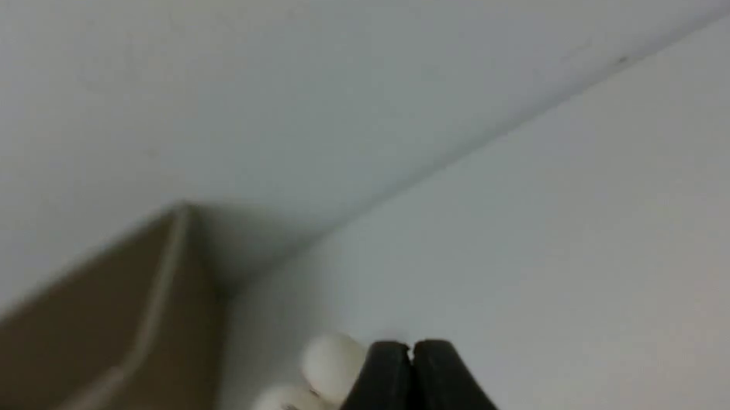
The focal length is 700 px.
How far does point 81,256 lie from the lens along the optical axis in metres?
0.61

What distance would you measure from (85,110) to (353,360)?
0.968 feet

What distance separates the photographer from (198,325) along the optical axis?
529 mm

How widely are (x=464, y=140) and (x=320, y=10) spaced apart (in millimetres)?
163

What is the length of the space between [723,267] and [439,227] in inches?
8.75

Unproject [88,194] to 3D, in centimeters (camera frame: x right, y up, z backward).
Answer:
(-22.5, 0.9, -58.3)

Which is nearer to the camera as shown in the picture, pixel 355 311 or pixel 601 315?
pixel 601 315

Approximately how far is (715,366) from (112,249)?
0.47 metres

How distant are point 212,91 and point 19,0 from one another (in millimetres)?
143

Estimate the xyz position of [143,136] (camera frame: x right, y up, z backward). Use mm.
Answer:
(-175, 54, -566)

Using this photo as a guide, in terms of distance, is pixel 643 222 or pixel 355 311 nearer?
pixel 643 222

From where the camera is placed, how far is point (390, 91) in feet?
1.88

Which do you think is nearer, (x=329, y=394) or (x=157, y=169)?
(x=329, y=394)

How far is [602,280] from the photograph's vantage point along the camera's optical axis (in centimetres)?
39.5

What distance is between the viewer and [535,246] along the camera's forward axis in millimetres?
453

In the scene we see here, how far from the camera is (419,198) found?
1.945ft

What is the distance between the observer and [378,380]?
98 mm

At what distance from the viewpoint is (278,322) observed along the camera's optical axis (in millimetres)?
558

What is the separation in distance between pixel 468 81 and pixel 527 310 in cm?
23.4

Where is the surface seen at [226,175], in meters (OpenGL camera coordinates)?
(-0.116, 0.025, -0.590)

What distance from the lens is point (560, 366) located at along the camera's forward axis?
36.2cm

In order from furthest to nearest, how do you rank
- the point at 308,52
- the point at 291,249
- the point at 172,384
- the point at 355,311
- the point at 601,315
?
the point at 291,249 > the point at 308,52 > the point at 355,311 > the point at 172,384 > the point at 601,315

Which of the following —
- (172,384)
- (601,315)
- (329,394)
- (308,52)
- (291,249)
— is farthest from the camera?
(291,249)
